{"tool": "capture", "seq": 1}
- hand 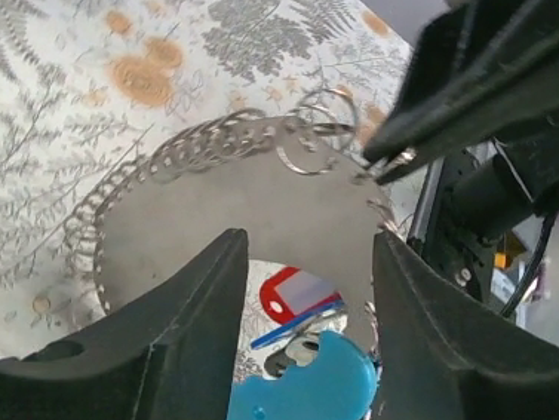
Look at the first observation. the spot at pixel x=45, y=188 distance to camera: 12.5 inches.
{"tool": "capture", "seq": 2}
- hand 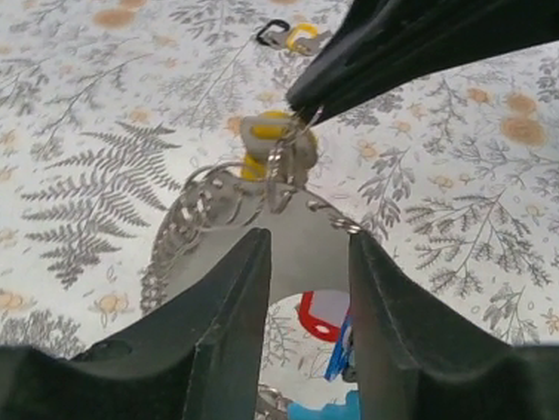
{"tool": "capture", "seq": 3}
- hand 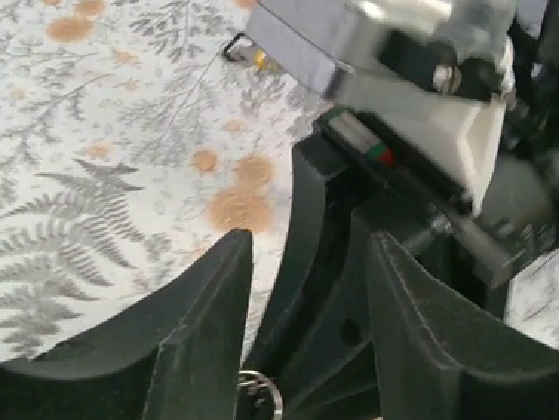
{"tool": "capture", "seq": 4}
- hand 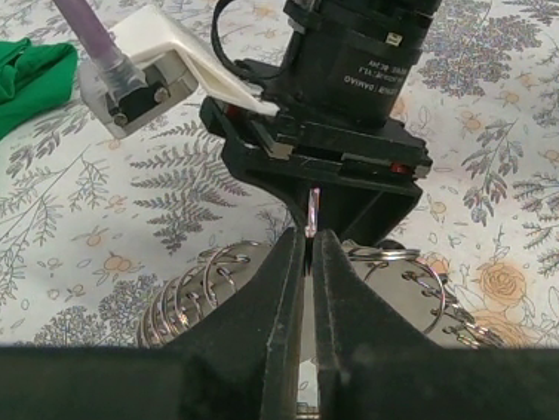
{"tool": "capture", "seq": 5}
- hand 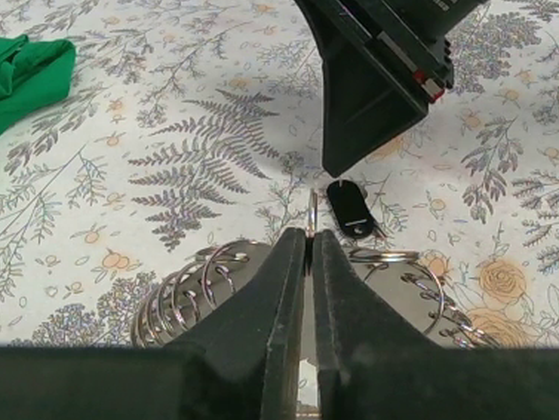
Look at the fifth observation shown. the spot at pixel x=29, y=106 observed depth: 17.4 inches.
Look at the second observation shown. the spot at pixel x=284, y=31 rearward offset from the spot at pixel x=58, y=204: 6.6 inches.
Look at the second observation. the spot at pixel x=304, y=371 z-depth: 12.5 inches.
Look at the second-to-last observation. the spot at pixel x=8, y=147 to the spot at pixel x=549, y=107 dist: 15.9 inches.
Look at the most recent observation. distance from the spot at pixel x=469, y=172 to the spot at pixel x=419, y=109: 4.0 inches.
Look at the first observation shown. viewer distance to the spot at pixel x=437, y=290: 4.0 inches.
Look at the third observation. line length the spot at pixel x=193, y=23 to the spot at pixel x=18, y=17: 6.3 inches.
